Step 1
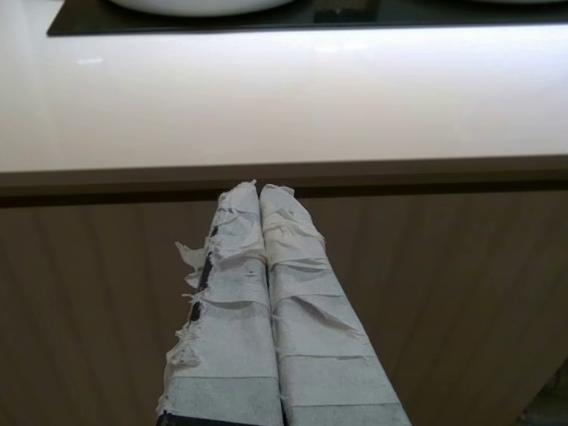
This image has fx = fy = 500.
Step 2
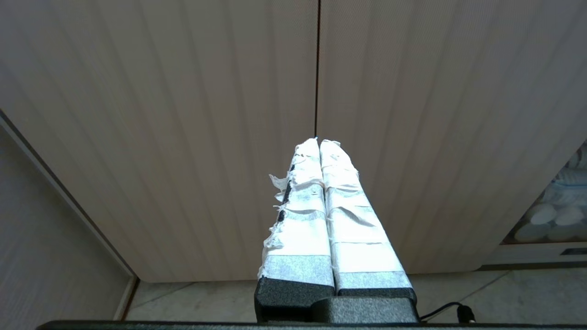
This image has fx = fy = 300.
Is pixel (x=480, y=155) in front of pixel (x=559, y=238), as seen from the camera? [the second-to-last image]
yes
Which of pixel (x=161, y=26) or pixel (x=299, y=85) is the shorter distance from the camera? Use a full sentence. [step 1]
Between pixel (x=161, y=26) and pixel (x=299, y=85), the lens is nearest to pixel (x=299, y=85).
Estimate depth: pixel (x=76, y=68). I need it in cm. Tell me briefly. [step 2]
The range from the camera to pixel (x=76, y=68) is 33.7 cm.
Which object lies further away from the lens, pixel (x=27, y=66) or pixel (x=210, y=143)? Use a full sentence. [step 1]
Between pixel (x=27, y=66) and pixel (x=210, y=143), the one lying at greater depth is pixel (x=27, y=66).
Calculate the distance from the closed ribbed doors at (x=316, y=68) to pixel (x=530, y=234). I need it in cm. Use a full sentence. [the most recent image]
A straight line from the closed ribbed doors at (x=316, y=68) to pixel (x=530, y=234) would be 71.9 cm long.
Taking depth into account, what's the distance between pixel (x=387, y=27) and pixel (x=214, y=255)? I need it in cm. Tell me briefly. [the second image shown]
The Euclidean distance from pixel (x=387, y=27) to pixel (x=214, y=255) measures 53.0 cm.
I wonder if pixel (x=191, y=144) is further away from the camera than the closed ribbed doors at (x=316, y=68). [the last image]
yes
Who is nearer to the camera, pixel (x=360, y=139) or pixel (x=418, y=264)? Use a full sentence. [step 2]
In the depth comparison of pixel (x=360, y=139) and pixel (x=418, y=264), the closer one is pixel (x=360, y=139).
